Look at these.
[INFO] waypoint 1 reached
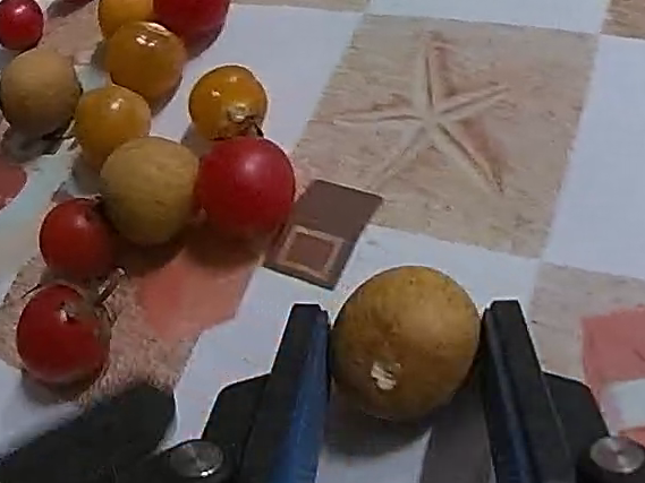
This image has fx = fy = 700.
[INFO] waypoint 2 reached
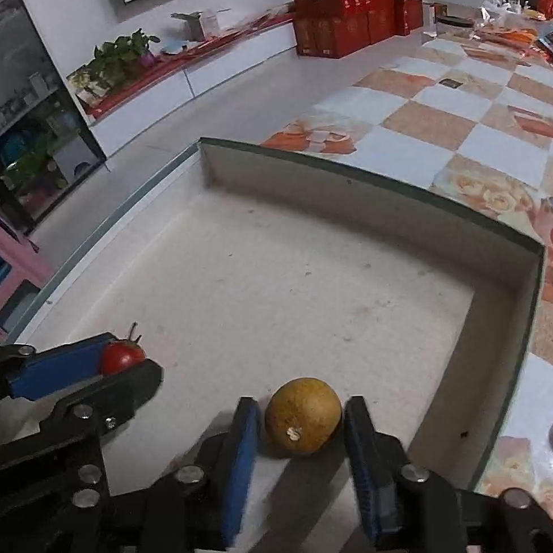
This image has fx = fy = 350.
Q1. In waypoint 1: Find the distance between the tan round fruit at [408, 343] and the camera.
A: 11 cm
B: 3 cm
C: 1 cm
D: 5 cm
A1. A

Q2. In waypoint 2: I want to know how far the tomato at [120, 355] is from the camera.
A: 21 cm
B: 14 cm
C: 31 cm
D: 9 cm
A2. B

